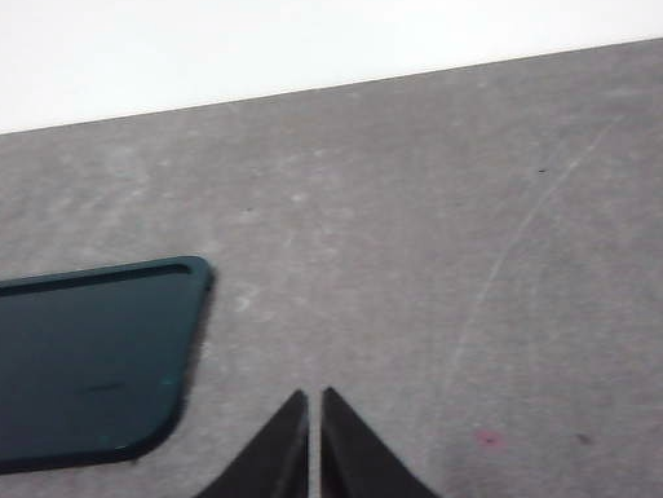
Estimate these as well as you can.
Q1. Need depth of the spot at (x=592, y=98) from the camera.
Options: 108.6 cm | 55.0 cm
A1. 55.0 cm

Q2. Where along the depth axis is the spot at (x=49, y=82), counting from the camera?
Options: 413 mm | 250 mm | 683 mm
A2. 683 mm

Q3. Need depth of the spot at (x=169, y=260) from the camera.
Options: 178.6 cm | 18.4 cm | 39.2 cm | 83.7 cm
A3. 39.2 cm

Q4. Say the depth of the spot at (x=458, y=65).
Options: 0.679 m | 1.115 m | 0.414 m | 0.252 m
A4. 0.679 m

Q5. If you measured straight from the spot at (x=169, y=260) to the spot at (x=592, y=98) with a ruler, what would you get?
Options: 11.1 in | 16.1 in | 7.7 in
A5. 16.1 in

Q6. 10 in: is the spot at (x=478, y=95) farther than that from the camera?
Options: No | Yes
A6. Yes

